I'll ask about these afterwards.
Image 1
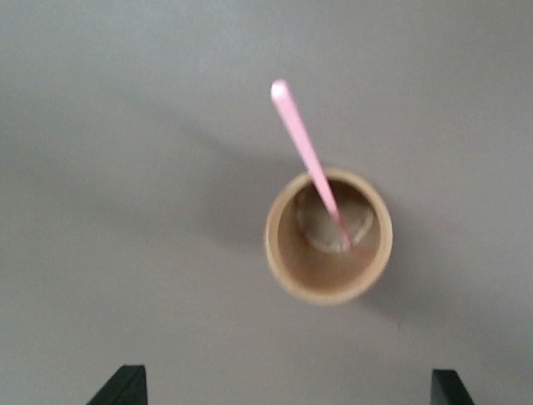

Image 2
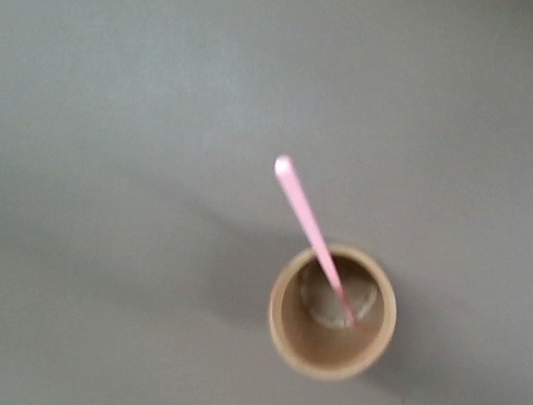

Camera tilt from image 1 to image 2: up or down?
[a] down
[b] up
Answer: [b]
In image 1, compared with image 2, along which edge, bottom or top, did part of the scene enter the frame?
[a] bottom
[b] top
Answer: [a]
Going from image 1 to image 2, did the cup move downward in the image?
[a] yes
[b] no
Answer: [a]
